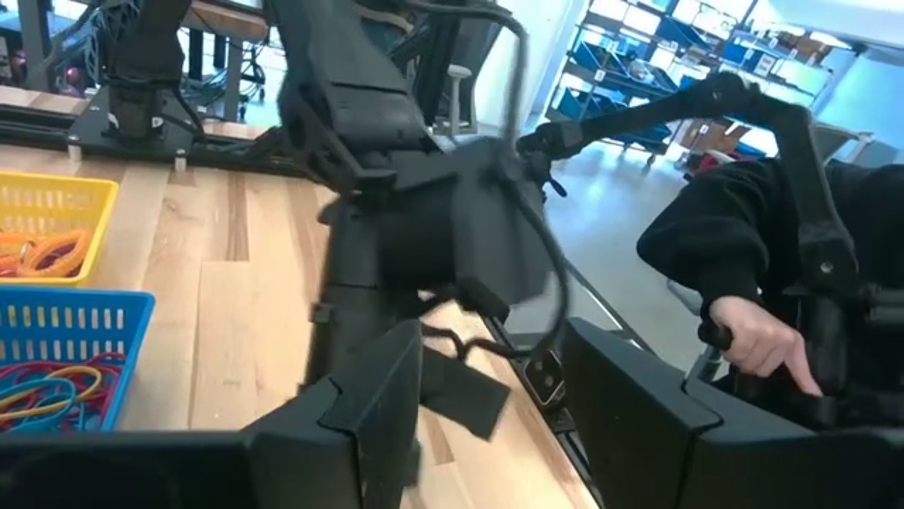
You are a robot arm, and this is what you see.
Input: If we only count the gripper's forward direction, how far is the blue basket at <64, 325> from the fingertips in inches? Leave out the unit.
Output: 6.7
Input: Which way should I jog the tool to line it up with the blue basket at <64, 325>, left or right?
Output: left
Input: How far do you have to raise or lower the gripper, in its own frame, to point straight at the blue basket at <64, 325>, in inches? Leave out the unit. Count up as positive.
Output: -3.5
